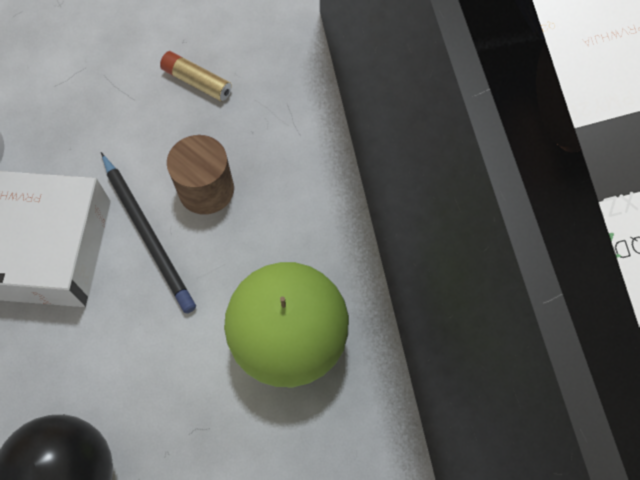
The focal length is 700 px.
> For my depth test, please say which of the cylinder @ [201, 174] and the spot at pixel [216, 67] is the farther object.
the spot at pixel [216, 67]
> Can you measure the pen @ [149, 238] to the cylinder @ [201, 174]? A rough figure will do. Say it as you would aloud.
fifty-two millimetres
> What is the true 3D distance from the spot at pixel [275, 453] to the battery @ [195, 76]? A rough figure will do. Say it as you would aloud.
two hundred forty-seven millimetres
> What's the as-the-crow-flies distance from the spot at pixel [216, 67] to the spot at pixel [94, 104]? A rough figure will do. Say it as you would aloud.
eighty-six millimetres
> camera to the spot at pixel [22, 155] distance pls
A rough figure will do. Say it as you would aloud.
four hundred fifty-eight millimetres
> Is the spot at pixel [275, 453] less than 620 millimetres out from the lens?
yes
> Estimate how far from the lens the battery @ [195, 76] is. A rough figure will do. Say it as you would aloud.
four hundred sixty-six millimetres
